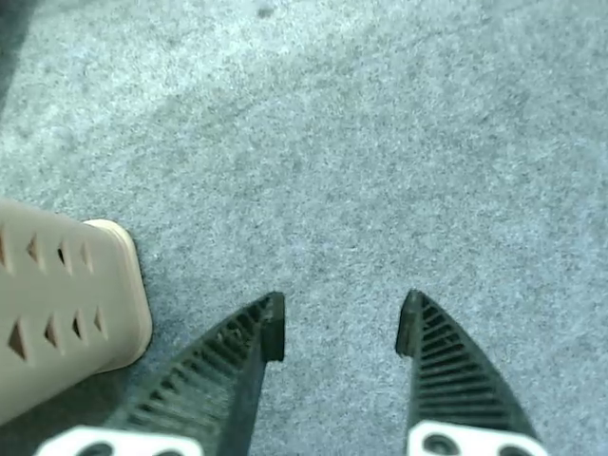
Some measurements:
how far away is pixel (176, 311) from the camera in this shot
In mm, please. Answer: 206
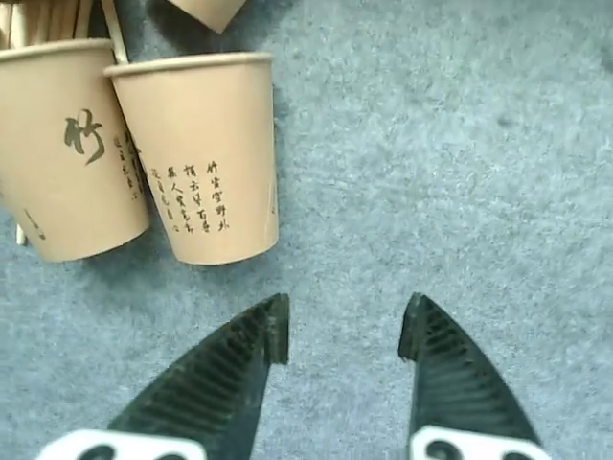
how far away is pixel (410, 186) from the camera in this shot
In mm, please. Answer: 242
